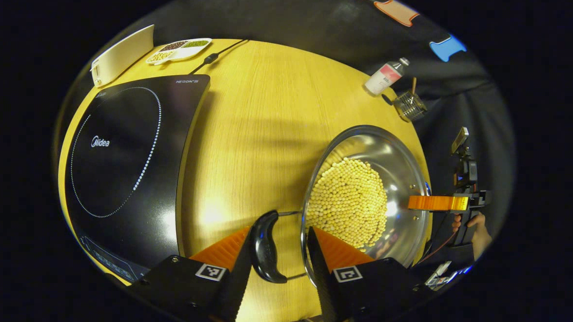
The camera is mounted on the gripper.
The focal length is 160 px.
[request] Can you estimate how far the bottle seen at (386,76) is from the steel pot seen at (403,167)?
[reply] Around 28.7cm.
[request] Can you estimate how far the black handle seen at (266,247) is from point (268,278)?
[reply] Around 3.5cm.
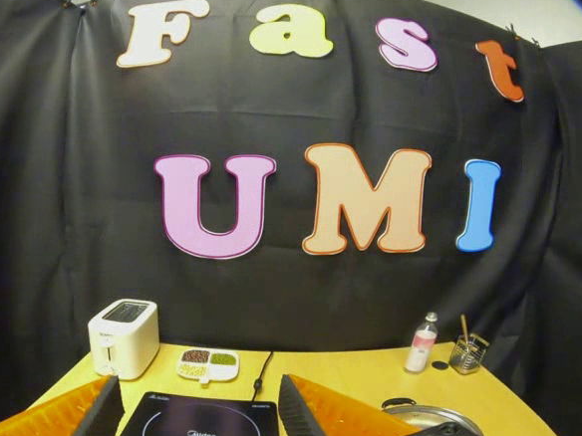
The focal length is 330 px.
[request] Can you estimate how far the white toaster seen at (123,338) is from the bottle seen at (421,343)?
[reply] Around 70.2cm.
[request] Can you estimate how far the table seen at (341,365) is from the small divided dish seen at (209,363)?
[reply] Around 34.6cm.
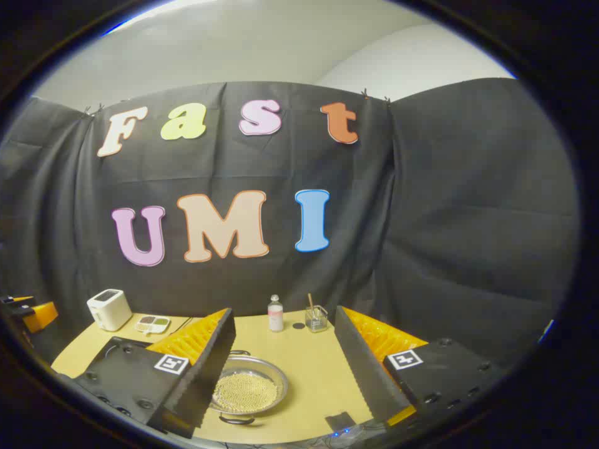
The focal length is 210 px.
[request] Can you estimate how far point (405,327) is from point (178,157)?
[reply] Around 133.2cm.
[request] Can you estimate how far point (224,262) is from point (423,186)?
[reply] Around 94.8cm.
